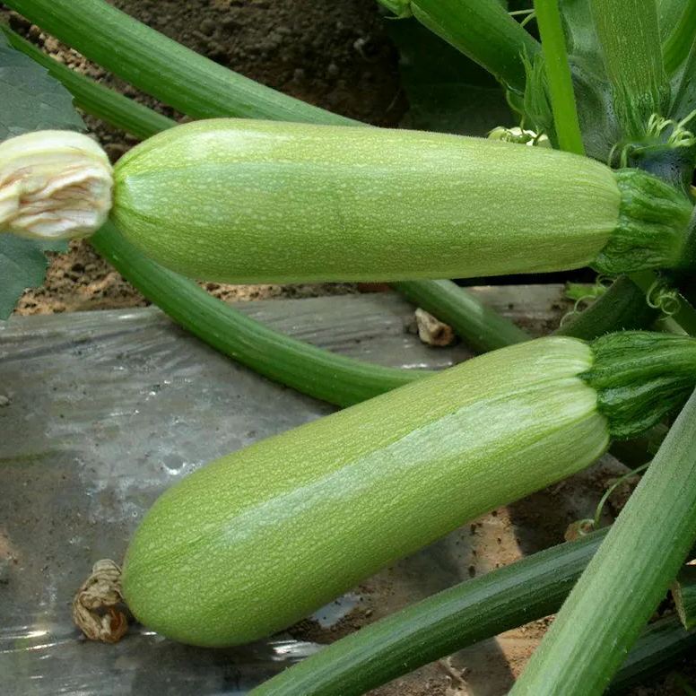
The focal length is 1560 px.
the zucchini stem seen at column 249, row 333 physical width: 2 cm
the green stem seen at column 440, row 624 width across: 2 cm
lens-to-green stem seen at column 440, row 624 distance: 55 cm
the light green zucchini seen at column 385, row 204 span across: 5 cm
